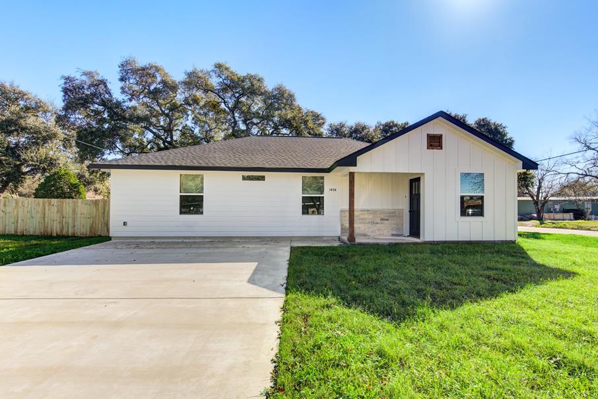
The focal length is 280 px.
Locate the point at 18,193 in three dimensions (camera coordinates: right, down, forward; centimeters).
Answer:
(-2449, -55, 2453)

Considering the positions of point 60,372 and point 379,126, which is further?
point 379,126

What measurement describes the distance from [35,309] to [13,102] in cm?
2816

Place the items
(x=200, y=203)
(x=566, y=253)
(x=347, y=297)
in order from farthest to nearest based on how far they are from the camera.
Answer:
1. (x=200, y=203)
2. (x=566, y=253)
3. (x=347, y=297)

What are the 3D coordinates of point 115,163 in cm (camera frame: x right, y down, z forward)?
(-600, -118, 918)

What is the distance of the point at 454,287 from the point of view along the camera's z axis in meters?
4.43

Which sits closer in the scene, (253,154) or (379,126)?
(253,154)

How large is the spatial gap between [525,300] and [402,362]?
266 cm

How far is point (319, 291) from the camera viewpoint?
14.0 ft

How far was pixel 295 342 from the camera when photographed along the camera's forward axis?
2782 mm

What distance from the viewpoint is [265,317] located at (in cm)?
350

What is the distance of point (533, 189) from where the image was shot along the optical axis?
22356 mm

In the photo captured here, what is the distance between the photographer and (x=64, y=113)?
68.7ft

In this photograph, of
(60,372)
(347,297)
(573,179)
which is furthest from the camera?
(573,179)

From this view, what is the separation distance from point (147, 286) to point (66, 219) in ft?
30.6

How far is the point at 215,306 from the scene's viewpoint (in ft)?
12.7

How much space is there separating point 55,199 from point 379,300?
44.9ft

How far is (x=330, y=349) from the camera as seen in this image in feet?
8.66

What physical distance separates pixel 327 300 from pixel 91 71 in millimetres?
25224

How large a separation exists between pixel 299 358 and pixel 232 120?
77.3 feet

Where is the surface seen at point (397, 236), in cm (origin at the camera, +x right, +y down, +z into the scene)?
(365, 135, 1022)

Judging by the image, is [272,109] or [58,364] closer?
[58,364]

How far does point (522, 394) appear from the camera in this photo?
79.3 inches
